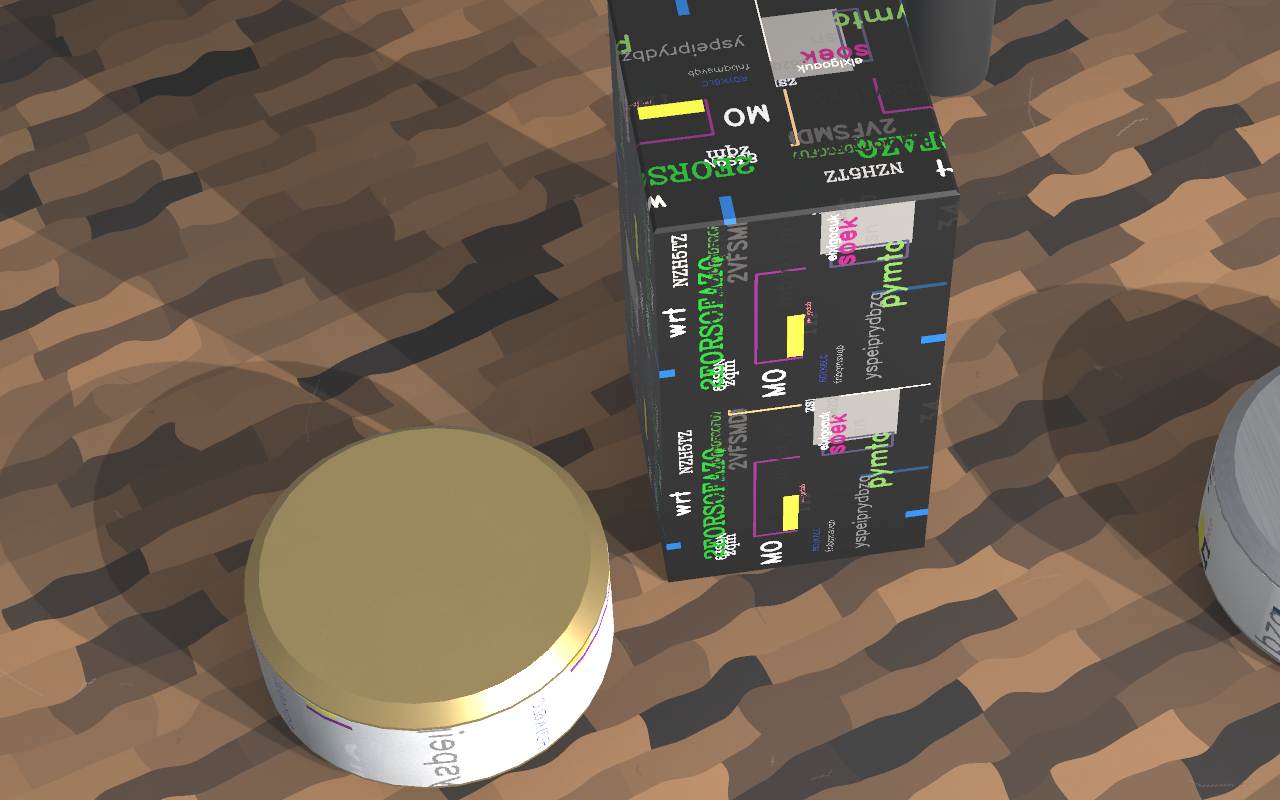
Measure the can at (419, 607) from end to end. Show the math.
Real span ≈ 8.3 cm
Opposite edges: (249, 622), (610, 592)
Apparent span = sqrt((610 - 249)^2 + (622 - 592)^2) = 362 px
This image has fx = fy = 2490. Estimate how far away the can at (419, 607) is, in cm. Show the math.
Depth = focal length * real span / apparent span = 2490 * 8.3 / 362 = 57.1 cm
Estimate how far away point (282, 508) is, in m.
0.586
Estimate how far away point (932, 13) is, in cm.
68.7
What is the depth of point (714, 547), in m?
0.602
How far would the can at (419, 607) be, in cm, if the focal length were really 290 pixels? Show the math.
Depth = focal length * real span / apparent span = 290 * 8.3 / 362 = 6.6 cm
